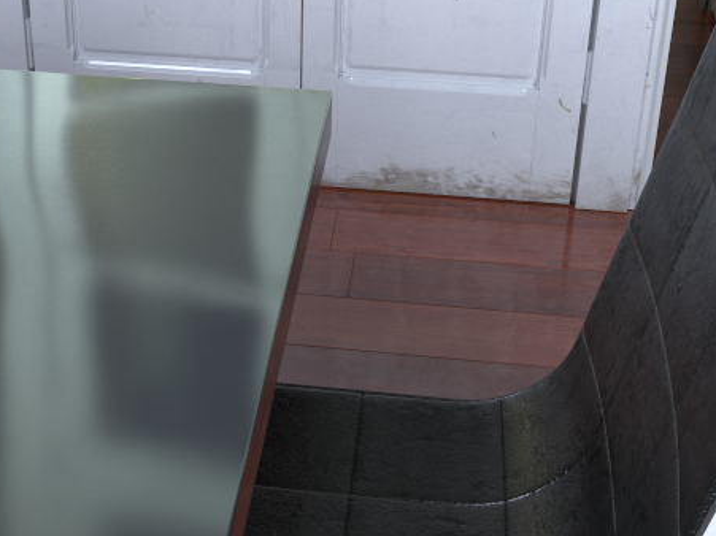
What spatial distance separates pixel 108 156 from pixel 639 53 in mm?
1314

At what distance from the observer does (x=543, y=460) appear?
133 centimetres

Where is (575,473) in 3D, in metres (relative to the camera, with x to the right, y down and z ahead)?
(0.19, 0.18, 1.28)

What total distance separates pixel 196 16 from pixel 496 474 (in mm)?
1420

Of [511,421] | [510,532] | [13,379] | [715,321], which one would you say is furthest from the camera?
[511,421]

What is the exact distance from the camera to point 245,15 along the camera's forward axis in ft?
8.31

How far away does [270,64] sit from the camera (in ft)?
8.43

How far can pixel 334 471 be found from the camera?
1357 mm

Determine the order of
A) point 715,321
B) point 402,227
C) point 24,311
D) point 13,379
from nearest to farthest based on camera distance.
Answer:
1. point 715,321
2. point 13,379
3. point 24,311
4. point 402,227

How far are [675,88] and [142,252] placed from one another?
2.08m

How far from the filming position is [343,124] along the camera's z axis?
2625 millimetres

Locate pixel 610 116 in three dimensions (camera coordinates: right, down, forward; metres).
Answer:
(0.45, -0.27, 2.56)

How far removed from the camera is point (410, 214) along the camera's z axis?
263 centimetres

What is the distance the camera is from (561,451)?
52.1 inches

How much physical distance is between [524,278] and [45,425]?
149cm

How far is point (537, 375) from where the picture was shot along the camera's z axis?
2.25 meters

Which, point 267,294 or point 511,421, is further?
point 511,421

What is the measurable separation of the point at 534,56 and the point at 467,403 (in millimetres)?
1233

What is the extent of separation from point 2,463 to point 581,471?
0.51m

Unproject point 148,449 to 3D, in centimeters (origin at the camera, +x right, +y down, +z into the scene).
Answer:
(-16, 14, 107)

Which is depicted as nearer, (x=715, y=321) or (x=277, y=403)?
(x=715, y=321)

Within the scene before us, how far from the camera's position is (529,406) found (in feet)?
4.59

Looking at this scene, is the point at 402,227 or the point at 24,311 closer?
the point at 24,311
